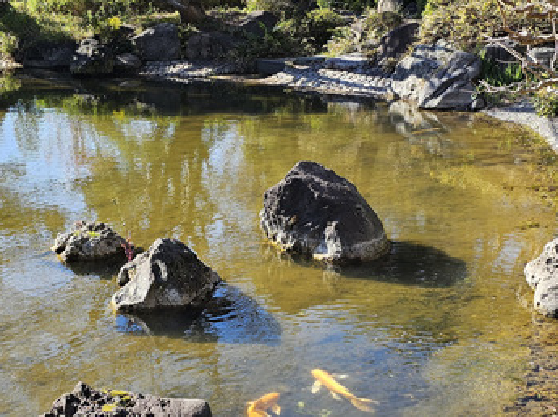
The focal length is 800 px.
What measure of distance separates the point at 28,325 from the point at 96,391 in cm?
258

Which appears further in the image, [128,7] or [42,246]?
[128,7]

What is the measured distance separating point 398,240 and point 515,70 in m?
9.65

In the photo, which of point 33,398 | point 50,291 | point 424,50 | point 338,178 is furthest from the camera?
point 424,50

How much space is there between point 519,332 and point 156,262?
369cm

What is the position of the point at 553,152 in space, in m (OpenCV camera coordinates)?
(4.84, -0.93, 15.02)

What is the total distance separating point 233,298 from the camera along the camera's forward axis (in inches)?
346

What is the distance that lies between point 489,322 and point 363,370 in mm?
1734

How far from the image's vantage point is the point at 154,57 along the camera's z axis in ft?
87.1

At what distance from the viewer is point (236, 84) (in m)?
23.8

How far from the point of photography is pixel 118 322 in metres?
8.13

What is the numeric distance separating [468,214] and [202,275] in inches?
186

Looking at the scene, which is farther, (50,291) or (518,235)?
(518,235)

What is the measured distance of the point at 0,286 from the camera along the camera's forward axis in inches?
350

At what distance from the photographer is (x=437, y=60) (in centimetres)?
2091

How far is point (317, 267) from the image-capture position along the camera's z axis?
9.72 meters

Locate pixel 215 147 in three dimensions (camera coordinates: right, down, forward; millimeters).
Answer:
(-1260, -1160, 15925)

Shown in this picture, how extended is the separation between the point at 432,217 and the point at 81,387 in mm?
6953

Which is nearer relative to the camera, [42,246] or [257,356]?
[257,356]

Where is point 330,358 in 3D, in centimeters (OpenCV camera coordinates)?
(48, 140, 743)

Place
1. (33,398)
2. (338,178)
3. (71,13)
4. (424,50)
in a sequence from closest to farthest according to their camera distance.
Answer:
(33,398)
(338,178)
(424,50)
(71,13)

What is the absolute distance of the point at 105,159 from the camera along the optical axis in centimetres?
1485

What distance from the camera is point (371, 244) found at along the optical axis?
979 centimetres
